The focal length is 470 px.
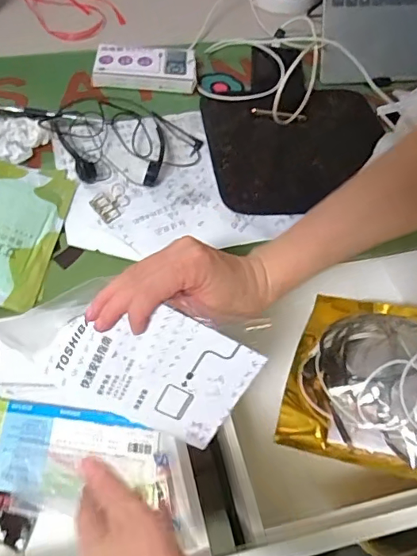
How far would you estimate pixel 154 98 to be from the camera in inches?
23.67

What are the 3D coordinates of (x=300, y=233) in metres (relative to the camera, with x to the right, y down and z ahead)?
(0.071, -0.037, 0.379)

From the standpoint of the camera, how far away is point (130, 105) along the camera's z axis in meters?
0.592

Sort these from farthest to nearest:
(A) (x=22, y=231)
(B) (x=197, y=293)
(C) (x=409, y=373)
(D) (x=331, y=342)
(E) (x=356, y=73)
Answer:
(E) (x=356, y=73) > (D) (x=331, y=342) > (C) (x=409, y=373) > (A) (x=22, y=231) > (B) (x=197, y=293)

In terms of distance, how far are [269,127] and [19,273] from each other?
0.354m

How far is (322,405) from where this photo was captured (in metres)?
0.549

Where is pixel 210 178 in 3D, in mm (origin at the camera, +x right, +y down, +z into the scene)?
(2, -118, 541)

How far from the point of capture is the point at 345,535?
1.347ft

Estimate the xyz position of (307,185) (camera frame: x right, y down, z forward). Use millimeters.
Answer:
(114, -112, 559)

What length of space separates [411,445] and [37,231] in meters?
0.397

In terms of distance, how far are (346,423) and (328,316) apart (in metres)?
0.121

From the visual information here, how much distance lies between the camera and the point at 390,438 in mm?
485

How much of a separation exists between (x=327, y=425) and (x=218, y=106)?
0.389 meters

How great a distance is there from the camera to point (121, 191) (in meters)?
0.509

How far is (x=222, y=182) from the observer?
539 millimetres

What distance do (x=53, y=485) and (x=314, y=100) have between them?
545 mm

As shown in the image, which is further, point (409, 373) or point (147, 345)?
point (409, 373)

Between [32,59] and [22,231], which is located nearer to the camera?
[22,231]

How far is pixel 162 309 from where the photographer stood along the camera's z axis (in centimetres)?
34.7

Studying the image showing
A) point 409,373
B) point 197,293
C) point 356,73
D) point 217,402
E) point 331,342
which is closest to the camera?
point 197,293

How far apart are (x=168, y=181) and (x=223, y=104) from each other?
15.6 centimetres

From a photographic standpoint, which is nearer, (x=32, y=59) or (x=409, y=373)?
(x=409, y=373)

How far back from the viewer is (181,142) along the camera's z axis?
1.835 feet
